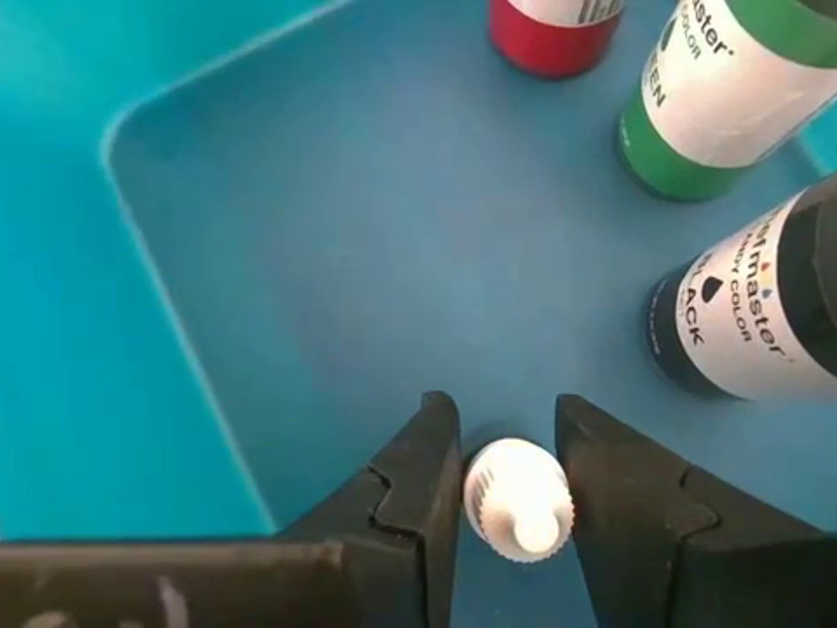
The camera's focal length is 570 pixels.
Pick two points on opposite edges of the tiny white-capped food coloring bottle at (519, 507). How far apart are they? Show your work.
Physical span ~ 2.0 cm
Opposite edges: (519, 438), (519, 562)
Span in pixels = 562 - 438 = 124 px
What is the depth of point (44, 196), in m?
0.122
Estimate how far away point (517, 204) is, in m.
0.148
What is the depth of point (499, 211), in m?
0.148
